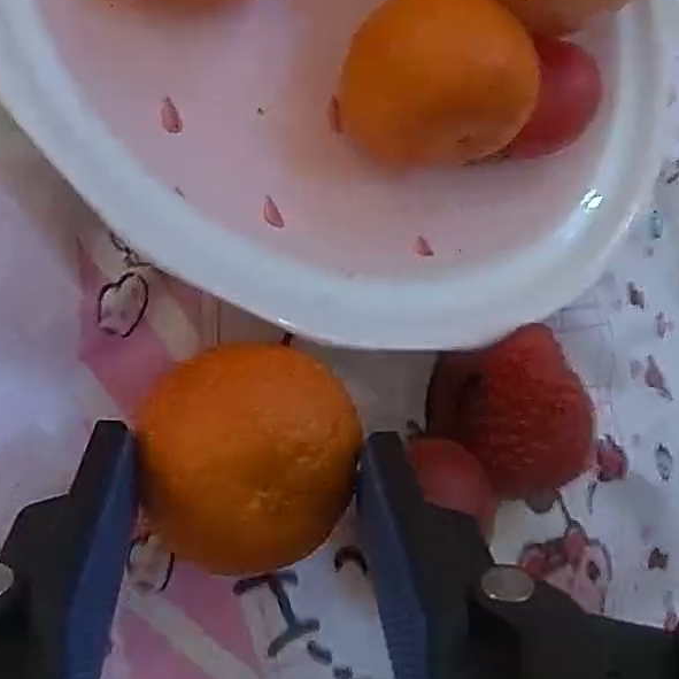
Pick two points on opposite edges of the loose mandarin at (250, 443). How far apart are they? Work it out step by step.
Real size ≈ 4.1 cm
Edge pixels: (240, 342), (263, 574)
Size in pixels = √((263 - 240)² + (574 - 342)²) = 233 px
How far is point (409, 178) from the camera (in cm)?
16.7
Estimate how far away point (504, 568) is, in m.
0.078
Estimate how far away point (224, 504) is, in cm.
11.0
